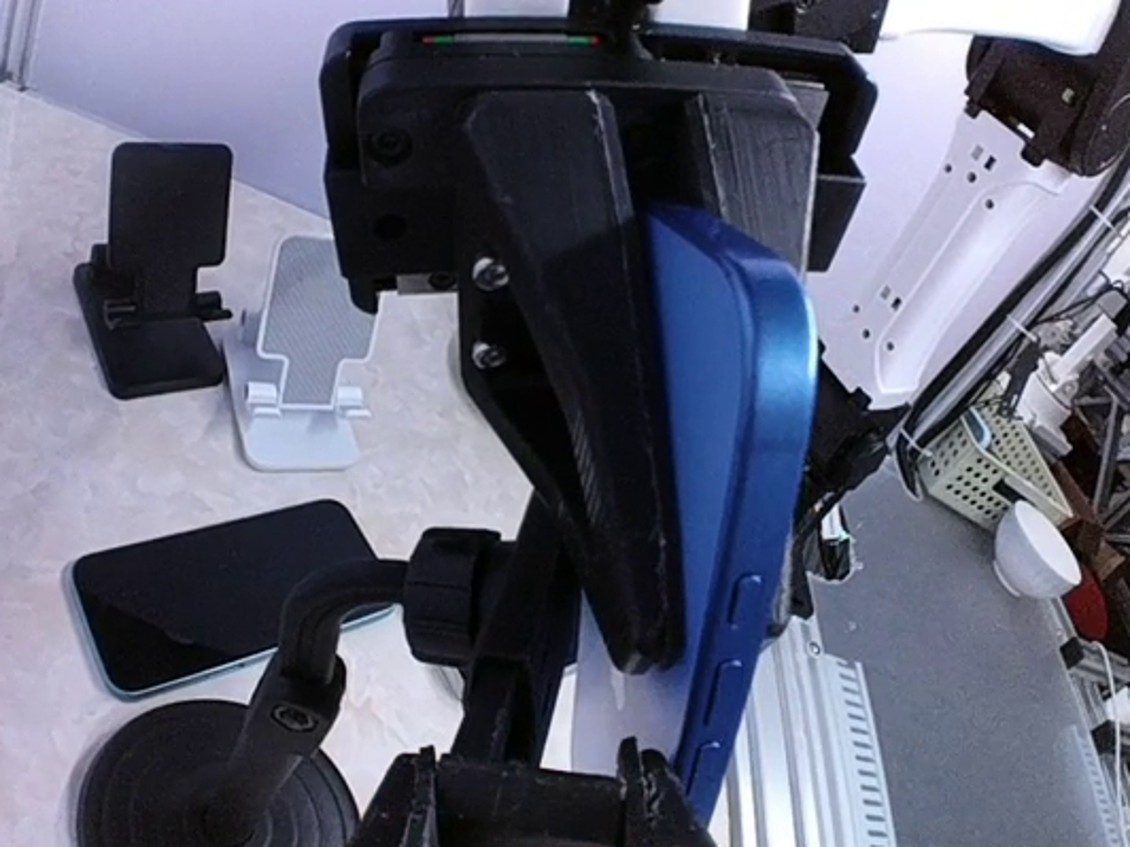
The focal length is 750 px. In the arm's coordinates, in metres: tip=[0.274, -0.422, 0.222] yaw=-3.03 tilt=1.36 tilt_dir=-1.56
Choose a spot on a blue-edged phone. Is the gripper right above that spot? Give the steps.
Blue-edged phone: pixel (740, 347)
Spot straight below the gripper: (527, 784)
Gap right in the picture ≈ -0.007 m (measured parallel to the ground, though from here the point appears right of the landing spot)
Gap up in the picture ≈ 0.015 m
Picture right, in the arm's axes = (cos(yaw), sin(yaw)) = (cos(-3.03), sin(-3.03)) = (-0.994, -0.111)
Picture up, in the arm's axes = (-sin(yaw), cos(yaw)) = (0.111, -0.994)
Move = gap right * picture right + gap up * picture up = -0.007 * (-0.994, -0.111) + 0.015 * (0.111, -0.994) = (0.009, -0.014) m
New position = tip + move = (0.274, -0.422) + (0.009, -0.014) = (0.283, -0.436) m
Length of the move = sqrt(0.009^2 + (-0.014)^2) = 0.017 m
Lined up (within 0.02 m)? 0.017 < 0.02, so yes
